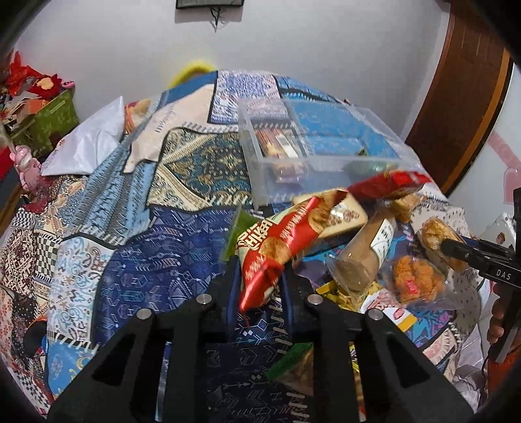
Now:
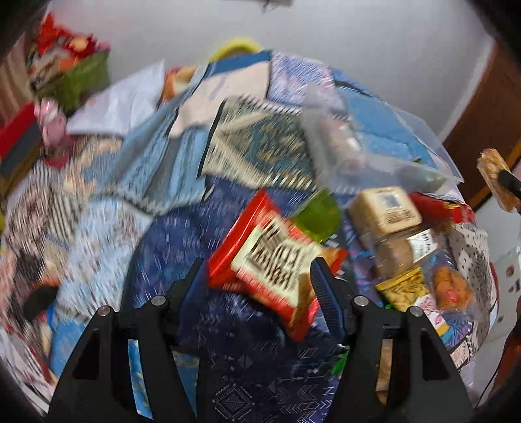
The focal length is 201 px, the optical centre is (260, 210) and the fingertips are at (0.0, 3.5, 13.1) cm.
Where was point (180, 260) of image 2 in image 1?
[134, 284]
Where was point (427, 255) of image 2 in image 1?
[387, 250]
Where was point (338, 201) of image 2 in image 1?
[274, 210]
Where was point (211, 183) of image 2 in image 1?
[154, 213]
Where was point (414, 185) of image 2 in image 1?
[362, 180]
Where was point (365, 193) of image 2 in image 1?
[296, 199]
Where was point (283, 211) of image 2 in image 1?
[220, 229]
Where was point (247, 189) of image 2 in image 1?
[188, 213]
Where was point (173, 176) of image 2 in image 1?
[128, 210]
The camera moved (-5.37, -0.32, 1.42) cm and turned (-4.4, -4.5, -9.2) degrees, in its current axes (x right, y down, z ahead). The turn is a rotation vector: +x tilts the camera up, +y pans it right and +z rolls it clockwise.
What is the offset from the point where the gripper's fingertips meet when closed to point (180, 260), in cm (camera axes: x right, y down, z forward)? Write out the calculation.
Same point in image 1: (134, 284)
Lens distortion: too large to triangulate
Depth by eye ≈ 16.8 cm
Right of the camera ≈ -7.3 cm
Down from the camera ≈ 4.6 cm
From the fingertips = (right, down, depth) − fingertips = (-7.3, 4.6, 16.8) − (0.0, 3.5, 13.1) = (-7.3, 1.1, 3.7) cm
Would closing now pinch that exact spot? no
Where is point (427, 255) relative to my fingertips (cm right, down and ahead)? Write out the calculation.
Same point in image 1: (387, 250)
Lens distortion: too large to triangulate
Depth by eye ≈ 15.1 cm
Right of the camera ≈ 17.3 cm
Down from the camera ≈ 4.7 cm
From the fingertips = (right, down, depth) − fingertips = (17.3, 4.7, 15.1) − (0.0, 3.5, 13.1) = (17.3, 1.2, 2.0) cm
Would closing now pinch that exact spot? no
